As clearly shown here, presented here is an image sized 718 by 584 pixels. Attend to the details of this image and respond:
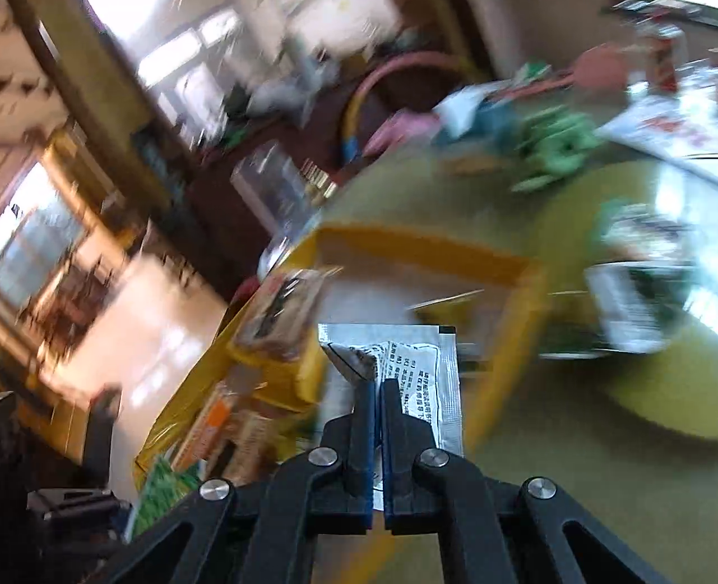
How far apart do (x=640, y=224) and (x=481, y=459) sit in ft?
0.746

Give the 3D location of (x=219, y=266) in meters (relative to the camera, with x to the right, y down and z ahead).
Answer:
(-0.569, -0.105, 1.327)

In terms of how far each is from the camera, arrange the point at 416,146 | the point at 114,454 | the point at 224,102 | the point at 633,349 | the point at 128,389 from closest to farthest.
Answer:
the point at 633,349 < the point at 416,146 < the point at 224,102 < the point at 114,454 < the point at 128,389

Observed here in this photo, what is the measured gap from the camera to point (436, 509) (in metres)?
0.063

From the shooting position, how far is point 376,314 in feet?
0.928

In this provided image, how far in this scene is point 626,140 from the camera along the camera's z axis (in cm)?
31.0

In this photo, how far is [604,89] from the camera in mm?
438

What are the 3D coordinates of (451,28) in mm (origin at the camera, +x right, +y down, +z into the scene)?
(426, -1273, 1262)

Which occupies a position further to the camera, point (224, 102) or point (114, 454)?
point (114, 454)

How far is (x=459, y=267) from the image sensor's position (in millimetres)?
261

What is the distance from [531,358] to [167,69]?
190.26 inches

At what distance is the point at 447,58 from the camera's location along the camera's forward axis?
1218 millimetres

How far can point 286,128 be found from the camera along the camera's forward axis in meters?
1.171

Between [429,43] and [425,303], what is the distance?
1553mm

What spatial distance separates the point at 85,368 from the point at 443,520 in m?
3.961

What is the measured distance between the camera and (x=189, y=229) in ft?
3.949

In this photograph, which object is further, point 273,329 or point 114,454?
point 114,454

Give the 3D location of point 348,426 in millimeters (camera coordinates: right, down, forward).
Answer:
(-3, 38, 93)

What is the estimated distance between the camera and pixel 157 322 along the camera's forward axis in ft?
7.970

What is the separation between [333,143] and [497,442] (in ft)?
4.157

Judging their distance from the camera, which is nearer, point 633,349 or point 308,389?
point 633,349

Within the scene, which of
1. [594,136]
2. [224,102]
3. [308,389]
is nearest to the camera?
[308,389]

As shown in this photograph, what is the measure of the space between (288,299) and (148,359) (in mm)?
2404
